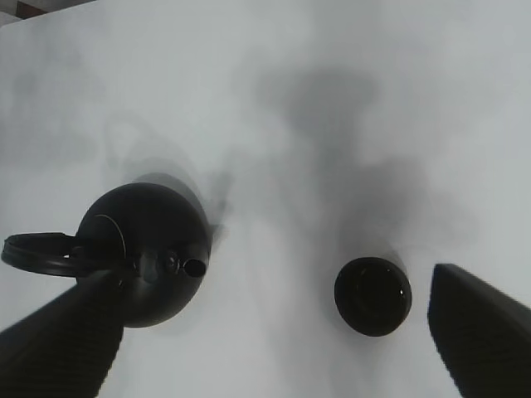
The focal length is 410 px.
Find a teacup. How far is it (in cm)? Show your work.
Pixel: (373, 295)
Edges: (372, 257), (372, 336)
Size in the image = 336 − 257 = 79 px
Real size ≈ 5.1 cm
Distance = focal length × real size ÷ size in the image = 410 × 5.1 ÷ 79 = 26.5 cm
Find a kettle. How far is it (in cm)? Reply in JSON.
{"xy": [145, 249], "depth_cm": 31.8}
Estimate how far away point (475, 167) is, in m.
0.276
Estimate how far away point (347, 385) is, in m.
0.312
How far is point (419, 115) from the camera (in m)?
0.298
